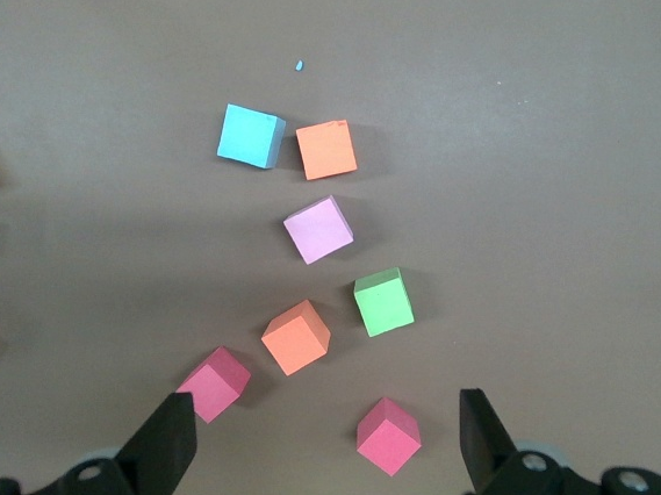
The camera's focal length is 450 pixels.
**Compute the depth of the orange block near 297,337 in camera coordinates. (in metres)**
0.553 metres

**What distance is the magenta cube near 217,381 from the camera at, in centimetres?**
55.9 centimetres

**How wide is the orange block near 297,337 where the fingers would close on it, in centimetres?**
7.5 centimetres

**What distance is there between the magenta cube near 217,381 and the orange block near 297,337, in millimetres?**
116 millimetres

